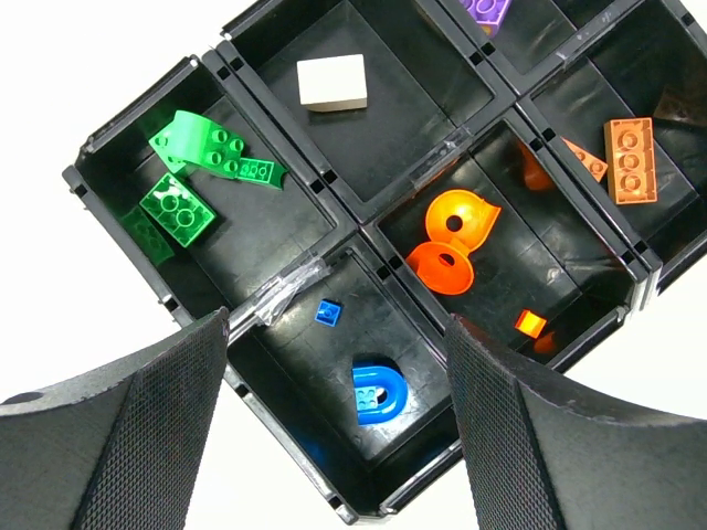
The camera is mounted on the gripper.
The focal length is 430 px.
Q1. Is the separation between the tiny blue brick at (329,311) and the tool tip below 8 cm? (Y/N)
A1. N

